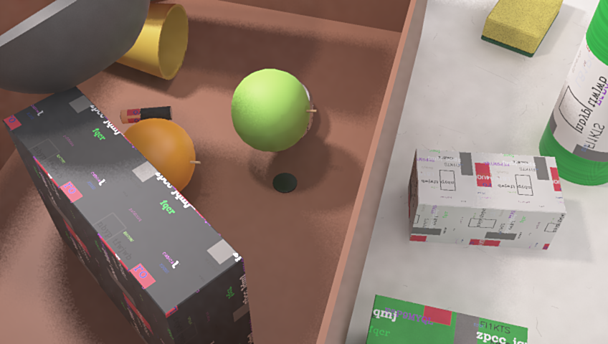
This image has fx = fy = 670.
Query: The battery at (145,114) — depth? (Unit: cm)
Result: 67.8
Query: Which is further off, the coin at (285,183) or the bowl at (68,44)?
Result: coin
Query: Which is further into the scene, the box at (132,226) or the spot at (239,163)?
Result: spot at (239,163)
